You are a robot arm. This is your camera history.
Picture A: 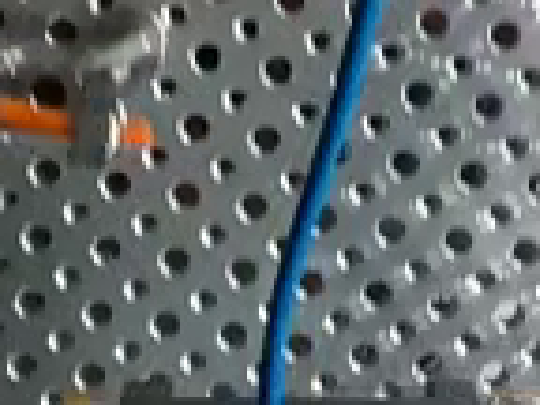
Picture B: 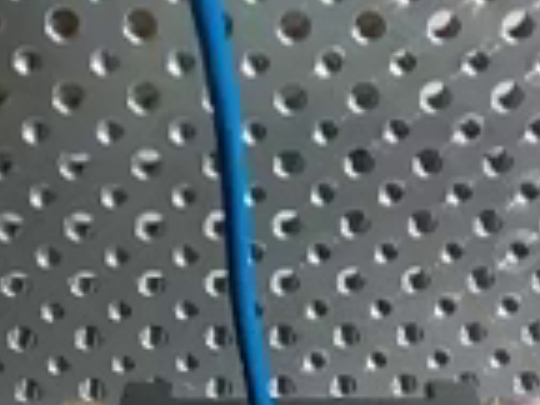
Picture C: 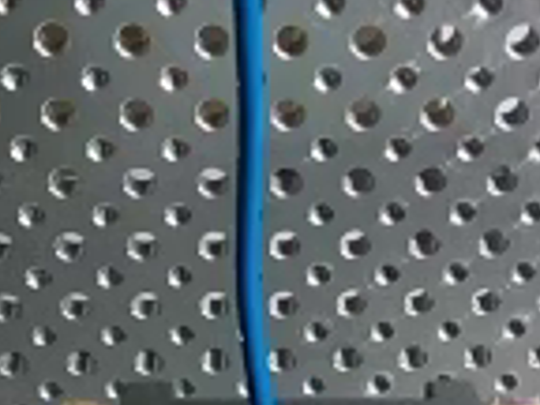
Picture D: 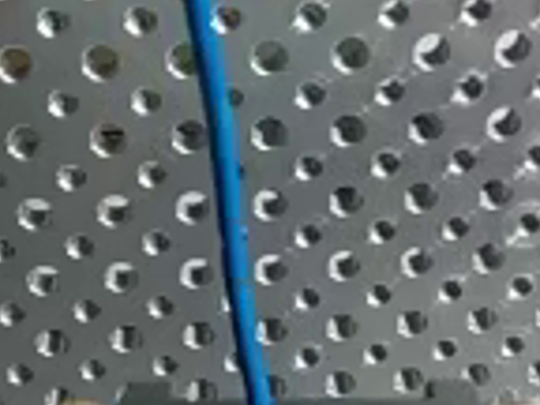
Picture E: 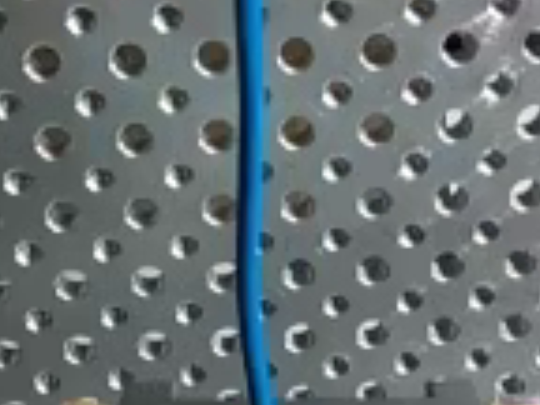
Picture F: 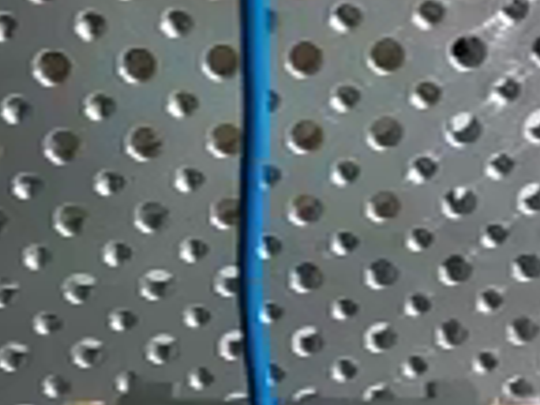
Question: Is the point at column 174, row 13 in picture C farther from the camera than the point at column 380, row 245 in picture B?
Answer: No

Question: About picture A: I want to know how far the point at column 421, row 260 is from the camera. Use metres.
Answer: 0.320 m

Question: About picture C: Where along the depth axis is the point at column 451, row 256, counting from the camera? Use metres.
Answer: 0.322 m

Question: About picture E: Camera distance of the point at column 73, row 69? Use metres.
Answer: 0.271 m

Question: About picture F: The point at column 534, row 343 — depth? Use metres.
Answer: 0.311 m

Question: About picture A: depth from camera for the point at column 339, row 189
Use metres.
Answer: 0.317 m

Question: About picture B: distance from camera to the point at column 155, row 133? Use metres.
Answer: 0.311 m

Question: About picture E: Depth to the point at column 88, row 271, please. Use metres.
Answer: 0.292 m

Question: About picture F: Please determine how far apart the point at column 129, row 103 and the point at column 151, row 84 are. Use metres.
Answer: 0.007 m

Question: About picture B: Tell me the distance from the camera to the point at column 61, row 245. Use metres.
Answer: 0.326 m

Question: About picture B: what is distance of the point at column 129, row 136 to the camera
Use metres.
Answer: 0.311 m

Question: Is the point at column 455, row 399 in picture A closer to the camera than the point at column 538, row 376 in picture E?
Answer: Yes

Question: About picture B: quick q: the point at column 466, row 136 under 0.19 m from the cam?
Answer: No

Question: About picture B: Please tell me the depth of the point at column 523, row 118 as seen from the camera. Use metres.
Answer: 0.316 m

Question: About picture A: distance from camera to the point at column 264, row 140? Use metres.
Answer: 0.323 m

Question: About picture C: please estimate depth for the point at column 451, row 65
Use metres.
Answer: 0.295 m

